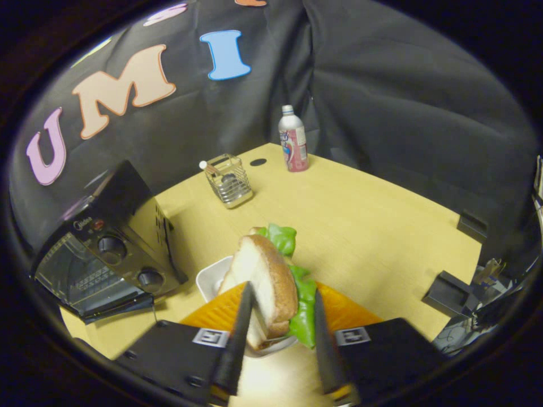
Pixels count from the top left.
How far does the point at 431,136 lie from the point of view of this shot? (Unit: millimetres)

435 mm

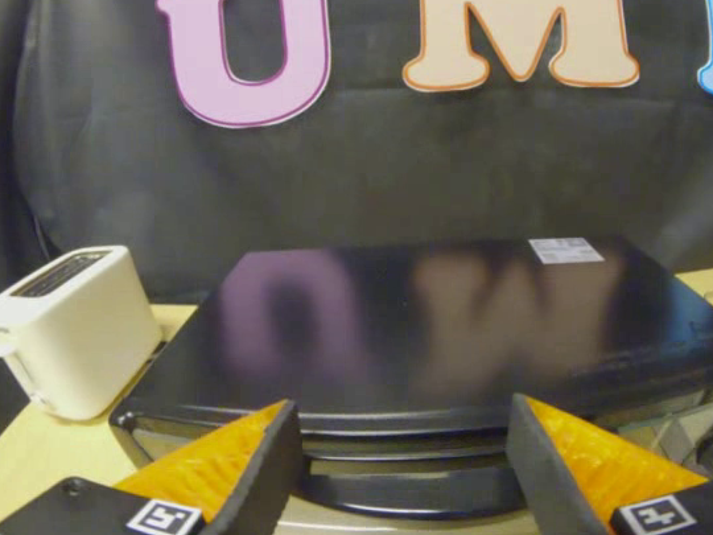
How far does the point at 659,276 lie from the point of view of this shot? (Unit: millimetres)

234 mm

